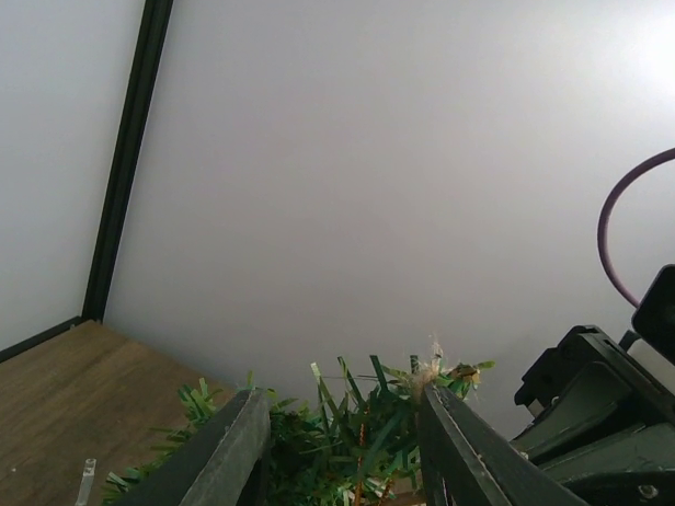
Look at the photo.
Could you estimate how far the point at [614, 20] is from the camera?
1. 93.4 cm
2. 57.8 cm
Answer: 2
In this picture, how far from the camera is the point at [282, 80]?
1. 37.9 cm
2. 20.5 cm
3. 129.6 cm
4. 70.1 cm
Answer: 4
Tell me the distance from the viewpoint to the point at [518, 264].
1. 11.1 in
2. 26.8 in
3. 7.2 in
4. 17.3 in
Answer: 2
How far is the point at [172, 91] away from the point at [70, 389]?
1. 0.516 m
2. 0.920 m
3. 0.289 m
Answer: 1
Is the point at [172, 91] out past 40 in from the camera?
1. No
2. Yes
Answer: 1
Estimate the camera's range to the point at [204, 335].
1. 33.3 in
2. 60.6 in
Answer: 1
